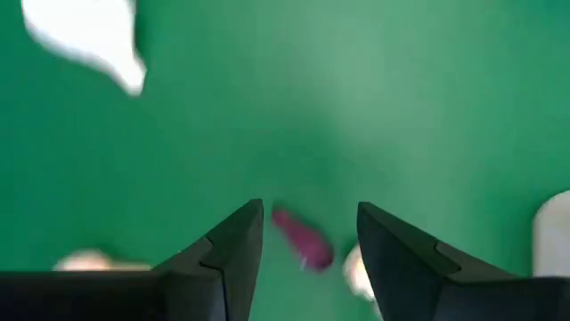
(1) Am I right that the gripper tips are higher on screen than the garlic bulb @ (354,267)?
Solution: Yes.
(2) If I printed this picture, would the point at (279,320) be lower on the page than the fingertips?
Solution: Yes.
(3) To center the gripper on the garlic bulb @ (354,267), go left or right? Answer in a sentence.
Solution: To line up with the garlic bulb @ (354,267), the gripper must shift right.
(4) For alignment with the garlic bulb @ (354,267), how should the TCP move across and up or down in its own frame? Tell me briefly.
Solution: You'd move 3.7 centimeters to the right and 8.1 centimeters down.
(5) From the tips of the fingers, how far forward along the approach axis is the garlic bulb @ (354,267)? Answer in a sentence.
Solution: The fingertips would draw level with the garlic bulb @ (354,267) after a forward move of 6.2 centimeters.
